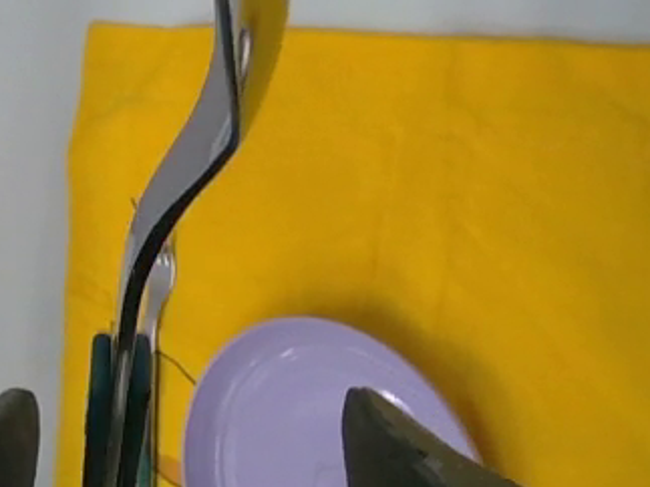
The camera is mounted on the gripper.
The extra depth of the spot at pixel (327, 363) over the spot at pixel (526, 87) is 6.1 centimeters.
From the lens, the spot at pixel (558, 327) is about 34.2 centimeters away.
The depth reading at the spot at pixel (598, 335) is 33.2 centimeters.
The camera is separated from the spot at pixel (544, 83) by 34.0 centimeters.
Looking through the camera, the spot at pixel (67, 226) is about 55.6 centimeters away.
